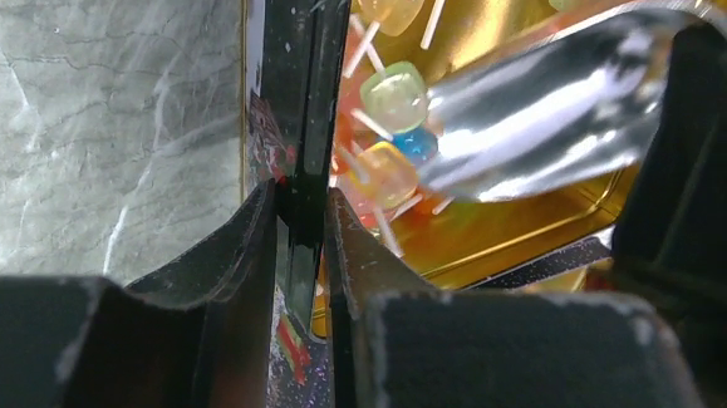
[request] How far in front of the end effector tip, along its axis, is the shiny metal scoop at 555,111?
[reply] approximately 40 mm
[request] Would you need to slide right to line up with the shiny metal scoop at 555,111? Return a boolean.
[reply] true
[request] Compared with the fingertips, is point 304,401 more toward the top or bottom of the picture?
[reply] bottom
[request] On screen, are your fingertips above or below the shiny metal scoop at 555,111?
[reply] below
